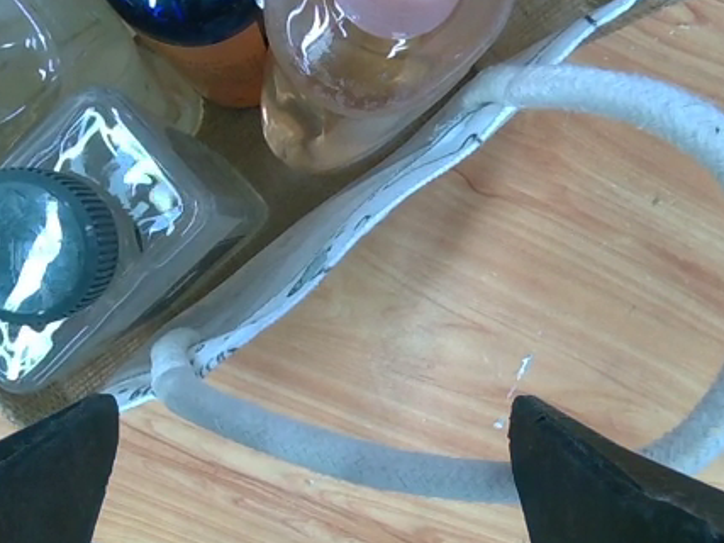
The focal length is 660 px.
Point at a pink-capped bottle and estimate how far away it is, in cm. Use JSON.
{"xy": [384, 12], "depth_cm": 12.7}
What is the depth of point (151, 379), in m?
0.180
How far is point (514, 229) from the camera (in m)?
0.324
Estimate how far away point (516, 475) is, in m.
0.146
